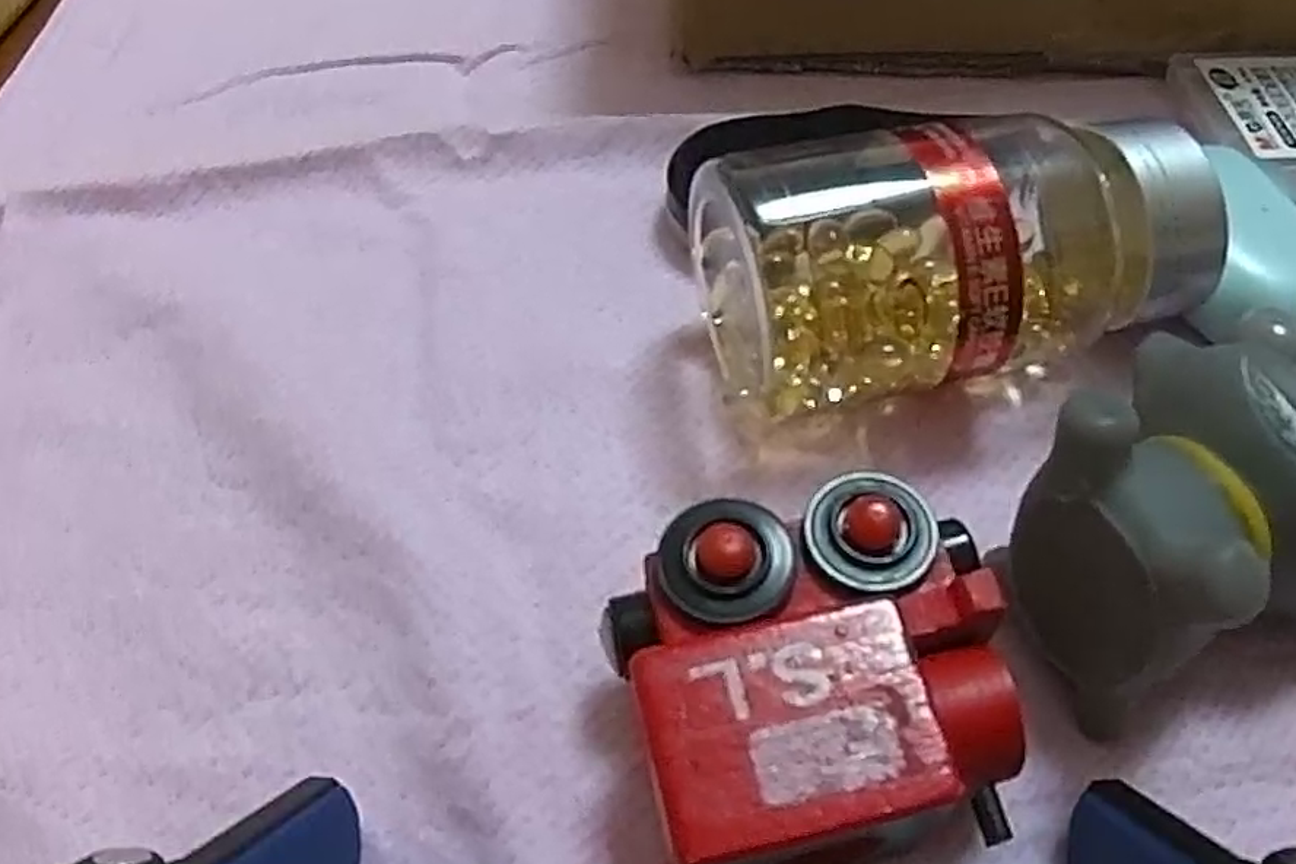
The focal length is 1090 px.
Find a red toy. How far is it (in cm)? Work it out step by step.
Location: (820, 688)
Edges: (639, 717), (988, 643)
Size in pixels = sqrt((988 - 639)^2 + (717 - 643)^2) = 357 px
True size ≈ 4.8 cm
Depth = focal length * true size / size in pixels = 1090 * 4.8 / 357 = 14.7 cm
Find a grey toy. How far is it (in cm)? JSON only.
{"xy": [1226, 496], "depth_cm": 14.2}
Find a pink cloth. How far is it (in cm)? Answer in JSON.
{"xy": [270, 405], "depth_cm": 19.5}
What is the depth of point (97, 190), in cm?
23.3
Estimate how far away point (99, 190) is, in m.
0.23
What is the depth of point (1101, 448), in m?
0.14
